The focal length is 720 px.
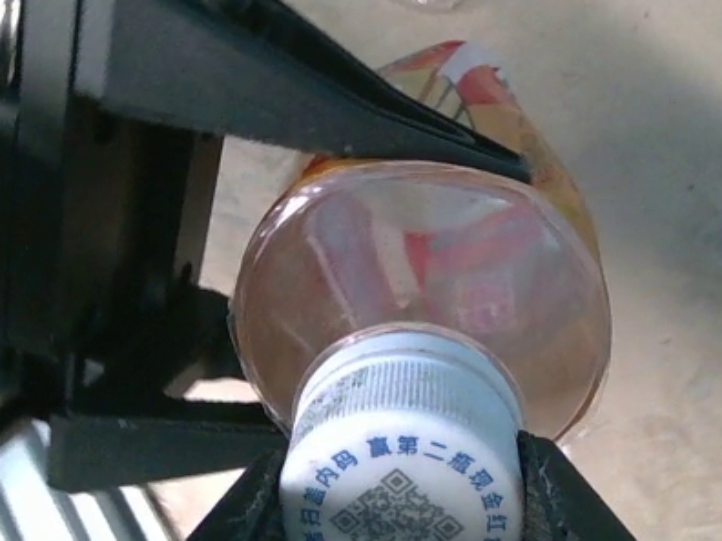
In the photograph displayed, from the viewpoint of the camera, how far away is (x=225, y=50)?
0.116 m

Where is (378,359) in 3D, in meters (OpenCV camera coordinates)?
(0.002, 0.011, 0.091)

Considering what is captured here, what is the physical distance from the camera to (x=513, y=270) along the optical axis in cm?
12.2

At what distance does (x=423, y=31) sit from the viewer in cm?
35.0

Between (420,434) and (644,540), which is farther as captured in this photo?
(644,540)

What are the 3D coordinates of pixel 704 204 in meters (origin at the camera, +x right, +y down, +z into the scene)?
(0.144, -0.027, 0.291)

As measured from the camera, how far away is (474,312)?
0.394ft

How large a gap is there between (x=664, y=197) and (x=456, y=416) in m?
0.249

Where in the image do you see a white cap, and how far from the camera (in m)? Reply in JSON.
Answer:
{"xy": [400, 505], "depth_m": 0.084}

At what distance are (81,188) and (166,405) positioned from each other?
0.054m

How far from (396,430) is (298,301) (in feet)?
0.166

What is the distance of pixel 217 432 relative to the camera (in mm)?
160

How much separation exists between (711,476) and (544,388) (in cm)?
18.2

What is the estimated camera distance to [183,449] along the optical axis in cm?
16.1

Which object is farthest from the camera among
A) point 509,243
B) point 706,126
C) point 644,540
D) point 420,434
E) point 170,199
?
point 706,126

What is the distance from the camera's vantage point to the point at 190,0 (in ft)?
0.375

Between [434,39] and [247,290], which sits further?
[434,39]

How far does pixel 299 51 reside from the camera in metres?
0.134
